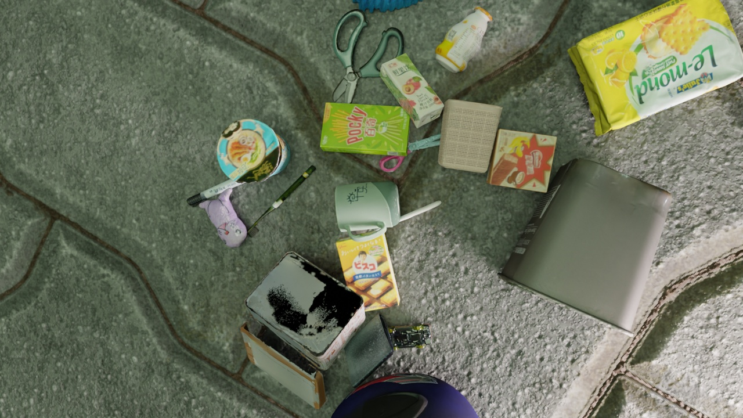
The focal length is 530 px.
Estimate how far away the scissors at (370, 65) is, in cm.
95.5
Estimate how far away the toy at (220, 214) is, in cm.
100.5
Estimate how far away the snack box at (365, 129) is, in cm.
95.2
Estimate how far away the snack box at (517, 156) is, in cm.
89.8
